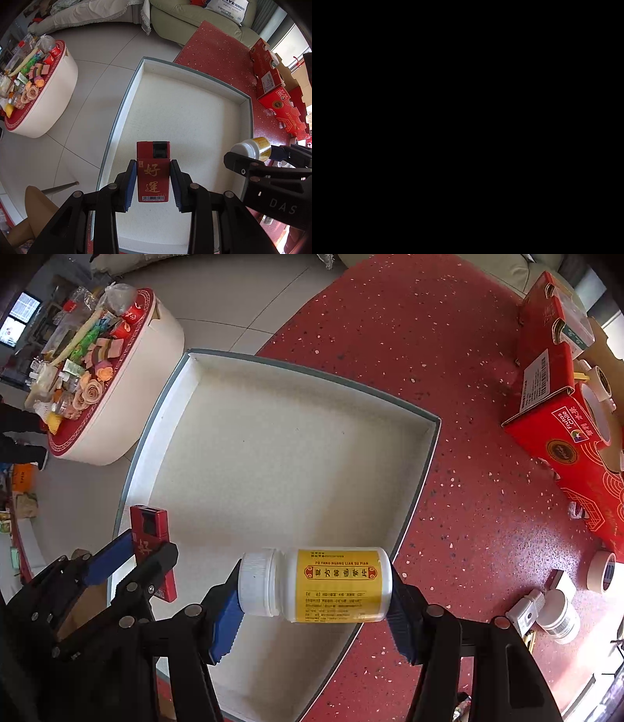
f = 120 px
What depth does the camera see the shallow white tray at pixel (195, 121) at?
roughly 180 millimeters

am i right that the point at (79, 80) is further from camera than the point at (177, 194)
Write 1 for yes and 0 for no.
1

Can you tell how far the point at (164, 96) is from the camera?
roughly 185 millimeters

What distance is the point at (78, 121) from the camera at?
roughly 736 millimeters

